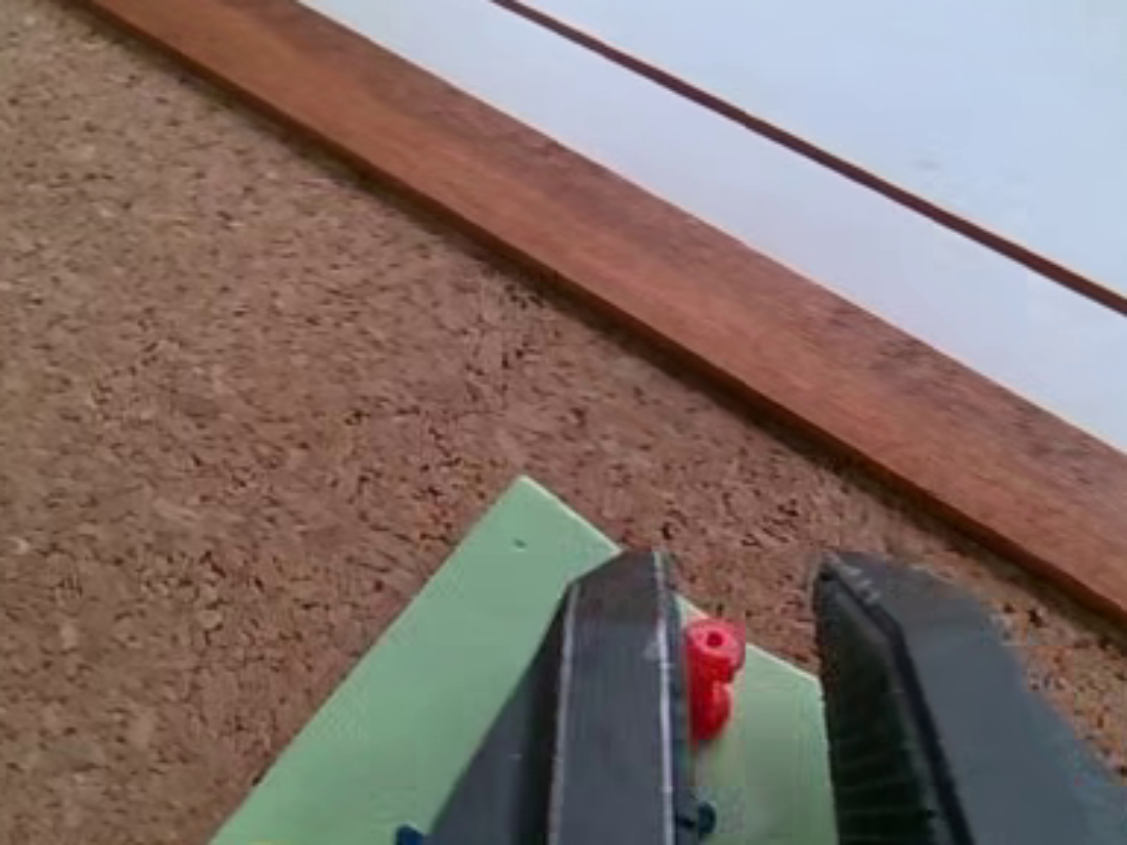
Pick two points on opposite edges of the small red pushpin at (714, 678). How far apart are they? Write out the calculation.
Physical size ≈ 1.1 cm
Opposite edges: (714, 620), (714, 737)
Size in pixels = 737 - 620 = 117 px
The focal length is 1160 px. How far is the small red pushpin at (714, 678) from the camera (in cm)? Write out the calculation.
Depth = focal length × physical size / size in pixels = 1160 × 1.1 / 117 = 10.9 cm
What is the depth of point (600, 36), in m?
0.181
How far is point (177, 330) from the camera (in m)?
0.140
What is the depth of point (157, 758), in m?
0.113
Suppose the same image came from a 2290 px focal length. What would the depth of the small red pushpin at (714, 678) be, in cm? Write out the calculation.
Depth = focal length × physical size / size in pixels = 2290 × 1.1 / 117 = 21.5 cm
